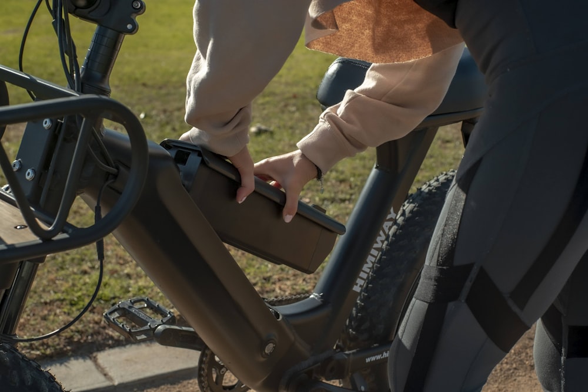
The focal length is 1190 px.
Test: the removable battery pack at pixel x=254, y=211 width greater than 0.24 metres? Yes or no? No.
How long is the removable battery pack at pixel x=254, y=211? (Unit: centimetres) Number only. 32.7
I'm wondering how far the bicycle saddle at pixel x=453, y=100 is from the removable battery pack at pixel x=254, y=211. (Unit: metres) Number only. 0.442
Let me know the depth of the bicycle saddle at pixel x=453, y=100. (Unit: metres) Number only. 2.127
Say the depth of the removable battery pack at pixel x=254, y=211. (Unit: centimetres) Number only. 194.0
